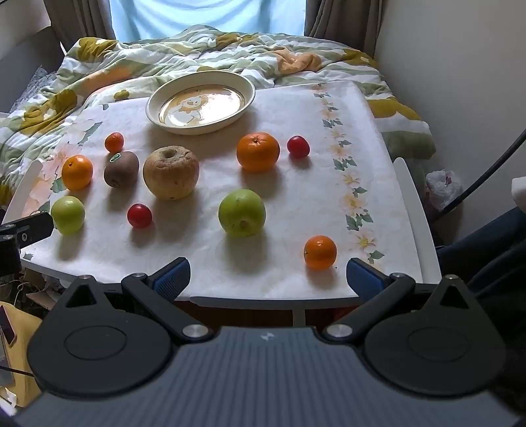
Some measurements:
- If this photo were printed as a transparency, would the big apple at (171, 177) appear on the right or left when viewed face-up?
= left
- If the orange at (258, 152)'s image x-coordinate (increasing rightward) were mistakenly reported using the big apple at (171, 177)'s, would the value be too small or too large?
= too small
